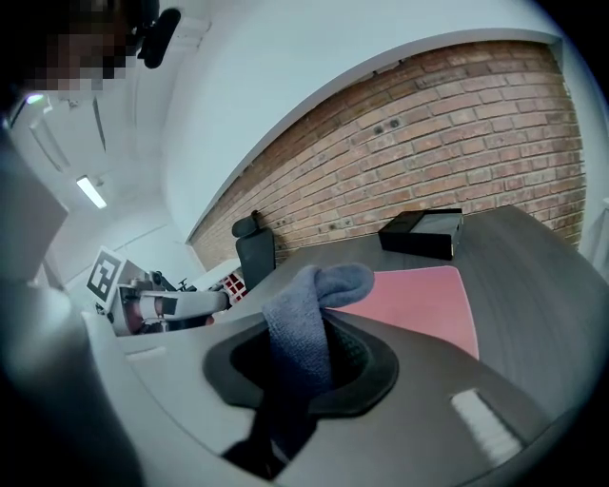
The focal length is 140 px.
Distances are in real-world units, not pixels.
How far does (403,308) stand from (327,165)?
664 mm

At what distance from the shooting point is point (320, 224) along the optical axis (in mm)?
842

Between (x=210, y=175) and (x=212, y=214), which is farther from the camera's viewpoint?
(x=212, y=214)

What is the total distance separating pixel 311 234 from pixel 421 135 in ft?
2.491

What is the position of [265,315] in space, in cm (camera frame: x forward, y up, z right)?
(8.3, -5.0, -2.4)

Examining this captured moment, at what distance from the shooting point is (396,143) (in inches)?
18.24

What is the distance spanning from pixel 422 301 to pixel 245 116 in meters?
1.075

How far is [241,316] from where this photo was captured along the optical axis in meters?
0.495

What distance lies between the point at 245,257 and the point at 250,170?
2.318 feet

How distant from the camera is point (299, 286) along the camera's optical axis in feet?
0.341

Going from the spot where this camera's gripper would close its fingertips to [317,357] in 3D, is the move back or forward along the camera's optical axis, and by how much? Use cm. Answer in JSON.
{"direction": "back", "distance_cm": 3.1}

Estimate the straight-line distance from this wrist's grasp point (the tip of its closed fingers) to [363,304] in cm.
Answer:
29.9

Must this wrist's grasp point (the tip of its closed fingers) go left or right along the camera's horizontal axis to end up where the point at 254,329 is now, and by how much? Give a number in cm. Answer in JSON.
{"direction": "left", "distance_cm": 2.0}

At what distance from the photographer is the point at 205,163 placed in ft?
3.425

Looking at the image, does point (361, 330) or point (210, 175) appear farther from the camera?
point (210, 175)

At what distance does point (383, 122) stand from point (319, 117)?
0.300 m

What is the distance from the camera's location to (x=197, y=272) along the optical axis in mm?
3388

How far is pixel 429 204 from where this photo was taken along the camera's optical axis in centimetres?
48.8

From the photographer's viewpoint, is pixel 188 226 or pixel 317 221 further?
pixel 188 226

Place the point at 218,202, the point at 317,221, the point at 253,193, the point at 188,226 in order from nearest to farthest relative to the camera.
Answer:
the point at 317,221, the point at 253,193, the point at 218,202, the point at 188,226

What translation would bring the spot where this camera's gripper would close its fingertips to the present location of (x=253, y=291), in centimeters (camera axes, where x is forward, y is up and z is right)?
(55.4, -21.3, -23.9)

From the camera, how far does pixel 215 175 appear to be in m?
1.018

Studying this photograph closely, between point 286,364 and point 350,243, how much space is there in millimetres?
685

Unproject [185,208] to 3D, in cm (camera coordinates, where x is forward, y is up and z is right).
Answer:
(188.6, 45.6, -188.4)

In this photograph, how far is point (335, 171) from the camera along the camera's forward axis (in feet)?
2.168

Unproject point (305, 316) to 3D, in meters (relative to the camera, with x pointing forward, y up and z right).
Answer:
(0.086, -0.051, 0.001)

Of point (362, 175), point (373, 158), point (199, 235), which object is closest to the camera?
point (373, 158)
